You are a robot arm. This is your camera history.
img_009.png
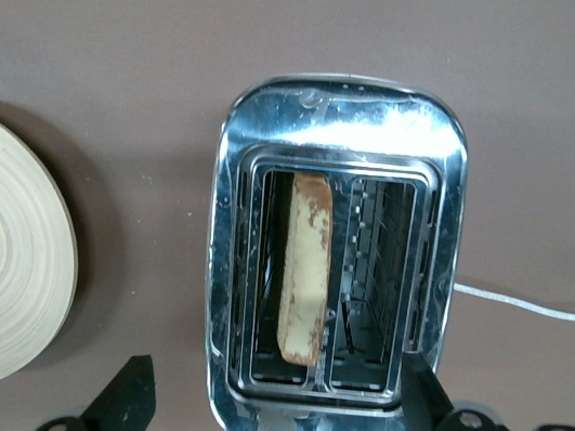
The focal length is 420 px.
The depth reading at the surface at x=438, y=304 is 0.260m.
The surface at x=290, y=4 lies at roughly 0.391m from the camera.
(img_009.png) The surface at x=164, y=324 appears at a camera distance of 0.467m.
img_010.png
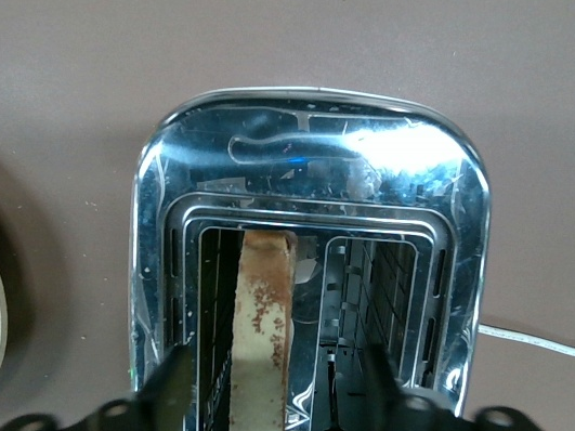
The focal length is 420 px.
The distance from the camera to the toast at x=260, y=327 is 0.139m.
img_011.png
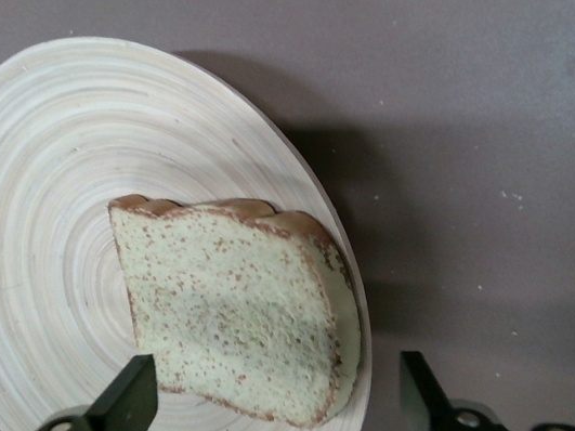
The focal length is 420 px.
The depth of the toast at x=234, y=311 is 0.210m.
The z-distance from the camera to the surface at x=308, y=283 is 0.183m.
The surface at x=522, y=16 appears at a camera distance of 0.171m.
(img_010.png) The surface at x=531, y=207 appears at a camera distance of 0.339m.
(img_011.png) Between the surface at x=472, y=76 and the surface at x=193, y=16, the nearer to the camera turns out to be the surface at x=472, y=76.
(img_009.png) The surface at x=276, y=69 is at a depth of 0.404m.
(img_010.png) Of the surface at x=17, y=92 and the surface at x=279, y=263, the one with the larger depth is the surface at x=17, y=92.
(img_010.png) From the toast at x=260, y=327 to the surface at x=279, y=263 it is 0.026m.
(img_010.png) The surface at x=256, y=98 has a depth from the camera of 0.166m.
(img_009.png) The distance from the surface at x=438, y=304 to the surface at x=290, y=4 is 0.301m.
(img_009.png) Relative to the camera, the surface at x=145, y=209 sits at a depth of 0.442m.
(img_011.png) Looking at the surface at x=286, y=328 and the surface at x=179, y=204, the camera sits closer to the surface at x=286, y=328.
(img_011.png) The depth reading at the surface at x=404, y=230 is 0.211m.
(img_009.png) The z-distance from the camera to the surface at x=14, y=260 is 0.443m.
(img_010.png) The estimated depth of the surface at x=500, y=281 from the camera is 0.355m.
